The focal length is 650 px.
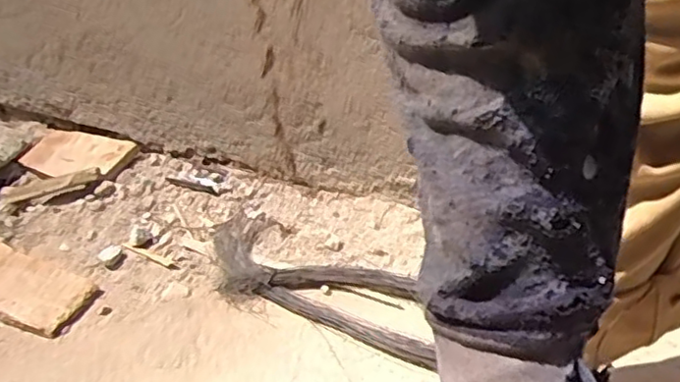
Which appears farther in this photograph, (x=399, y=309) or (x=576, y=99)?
(x=399, y=309)

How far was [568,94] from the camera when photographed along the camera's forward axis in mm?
240

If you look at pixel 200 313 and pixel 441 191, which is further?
pixel 200 313

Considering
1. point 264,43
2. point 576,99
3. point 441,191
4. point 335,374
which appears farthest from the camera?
point 264,43

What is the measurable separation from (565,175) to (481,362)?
8.4 cm

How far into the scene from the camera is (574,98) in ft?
0.786

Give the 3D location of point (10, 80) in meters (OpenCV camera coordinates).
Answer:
(-0.540, -0.182, 1.062)

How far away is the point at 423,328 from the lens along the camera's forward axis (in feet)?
2.460

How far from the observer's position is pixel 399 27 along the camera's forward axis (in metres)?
0.270

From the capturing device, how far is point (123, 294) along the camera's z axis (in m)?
0.786

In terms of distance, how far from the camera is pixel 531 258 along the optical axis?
0.845 feet

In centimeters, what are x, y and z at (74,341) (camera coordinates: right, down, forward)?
(-29.9, 16.9, 73.1)

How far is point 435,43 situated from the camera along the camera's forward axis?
0.252 m

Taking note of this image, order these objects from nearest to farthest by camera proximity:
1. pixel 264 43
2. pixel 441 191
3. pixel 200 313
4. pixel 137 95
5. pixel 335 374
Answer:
pixel 441 191
pixel 335 374
pixel 200 313
pixel 264 43
pixel 137 95

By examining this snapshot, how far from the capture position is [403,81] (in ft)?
0.939

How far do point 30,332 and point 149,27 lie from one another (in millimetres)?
446

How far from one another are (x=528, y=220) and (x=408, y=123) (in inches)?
2.71

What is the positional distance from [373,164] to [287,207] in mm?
137

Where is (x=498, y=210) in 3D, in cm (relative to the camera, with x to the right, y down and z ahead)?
(6.2, 0.8, 25.4)

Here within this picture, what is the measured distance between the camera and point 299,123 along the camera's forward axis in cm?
91.7

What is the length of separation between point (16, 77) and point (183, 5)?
0.366 m

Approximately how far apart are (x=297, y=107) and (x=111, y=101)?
31.9 centimetres

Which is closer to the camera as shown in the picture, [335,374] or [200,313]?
[335,374]
